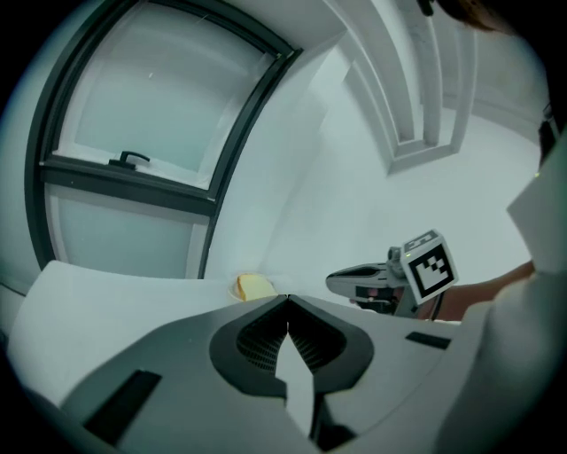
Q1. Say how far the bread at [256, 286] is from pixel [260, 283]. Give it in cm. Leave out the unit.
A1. 2.3

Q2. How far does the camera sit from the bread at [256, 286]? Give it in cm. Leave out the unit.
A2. 37.2

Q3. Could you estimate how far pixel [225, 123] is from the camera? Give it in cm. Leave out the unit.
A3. 45.5

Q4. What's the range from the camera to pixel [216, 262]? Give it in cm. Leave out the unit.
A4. 47.9

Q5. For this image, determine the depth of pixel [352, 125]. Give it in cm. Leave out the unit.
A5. 45.2

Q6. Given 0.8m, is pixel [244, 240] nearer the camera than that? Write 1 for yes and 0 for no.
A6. 1

